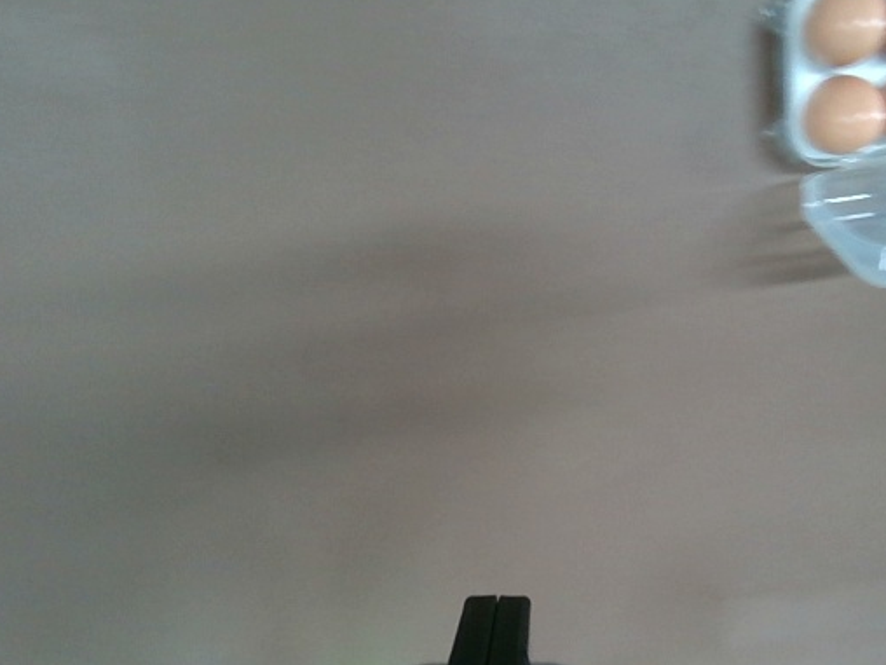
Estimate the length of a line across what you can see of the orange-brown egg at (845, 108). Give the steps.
Real size: about 4.1 cm
Edges: (845, 75), (845, 152)
Size in the image = 152 - 75 = 77 px
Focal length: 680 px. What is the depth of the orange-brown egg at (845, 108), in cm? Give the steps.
Distance = focal length * real size / size in the image = 680 * 4.1 / 77 = 36.2 cm
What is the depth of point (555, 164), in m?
0.417
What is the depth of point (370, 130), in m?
0.404
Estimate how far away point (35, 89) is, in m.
0.386
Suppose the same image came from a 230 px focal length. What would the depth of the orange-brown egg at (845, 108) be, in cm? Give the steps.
Distance = focal length * real size / size in the image = 230 * 4.1 / 77 = 12.2 cm
